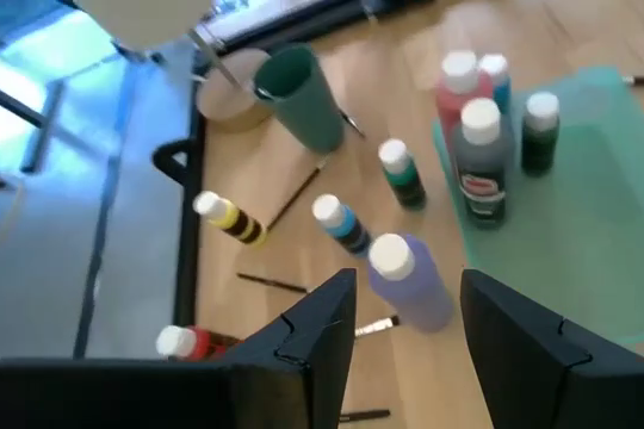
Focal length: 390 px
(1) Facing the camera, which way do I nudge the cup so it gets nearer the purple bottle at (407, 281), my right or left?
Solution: Left
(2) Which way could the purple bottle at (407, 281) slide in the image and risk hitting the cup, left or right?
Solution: Left
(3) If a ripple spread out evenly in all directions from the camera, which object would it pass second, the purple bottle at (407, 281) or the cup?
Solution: The cup
